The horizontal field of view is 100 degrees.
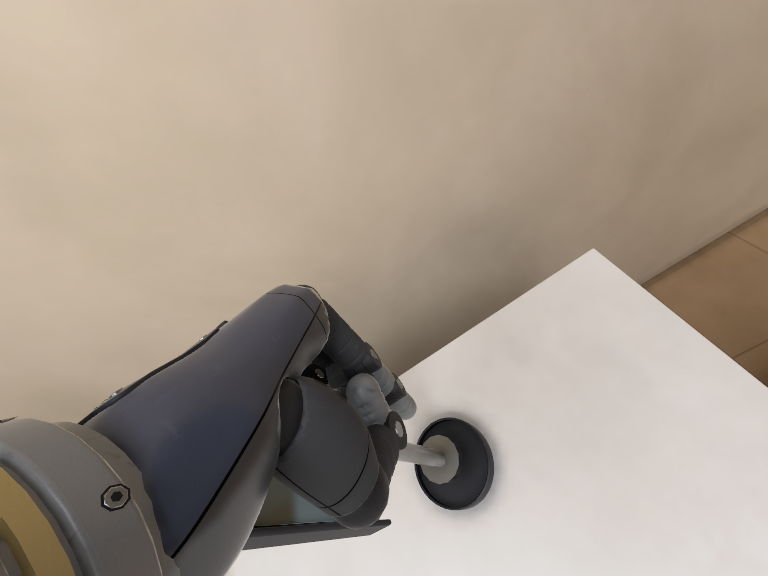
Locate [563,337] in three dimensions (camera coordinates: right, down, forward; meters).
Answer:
(0.245, 0.068, 0.438)

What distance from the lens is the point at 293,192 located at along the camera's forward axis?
0.56m

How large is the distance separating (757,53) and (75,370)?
1532 millimetres

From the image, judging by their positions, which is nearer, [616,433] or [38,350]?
[616,433]

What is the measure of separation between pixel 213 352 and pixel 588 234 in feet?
3.28

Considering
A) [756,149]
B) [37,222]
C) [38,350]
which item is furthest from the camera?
[756,149]

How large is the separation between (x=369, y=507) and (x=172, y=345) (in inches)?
30.12

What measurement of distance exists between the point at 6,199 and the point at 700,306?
1654 mm

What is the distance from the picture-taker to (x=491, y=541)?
38.1cm

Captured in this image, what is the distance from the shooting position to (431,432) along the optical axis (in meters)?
0.47

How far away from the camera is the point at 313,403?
9.3 cm

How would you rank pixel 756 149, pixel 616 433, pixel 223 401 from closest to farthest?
pixel 223 401 < pixel 616 433 < pixel 756 149

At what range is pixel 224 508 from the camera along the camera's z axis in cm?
6.4

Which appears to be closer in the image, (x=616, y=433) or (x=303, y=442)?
(x=303, y=442)

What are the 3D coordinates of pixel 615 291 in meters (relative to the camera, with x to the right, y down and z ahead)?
(0.308, 0.005, 0.427)

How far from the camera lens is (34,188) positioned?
445mm

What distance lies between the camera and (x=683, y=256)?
1102mm

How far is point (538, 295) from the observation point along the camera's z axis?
1.591 feet

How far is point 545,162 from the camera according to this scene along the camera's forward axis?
26.20 inches

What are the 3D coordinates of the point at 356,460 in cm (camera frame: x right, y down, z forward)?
(-0.8, 5.3, 9.9)

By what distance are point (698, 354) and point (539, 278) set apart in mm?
612

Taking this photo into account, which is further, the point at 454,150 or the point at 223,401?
the point at 454,150

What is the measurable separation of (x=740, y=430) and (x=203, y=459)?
1.519ft
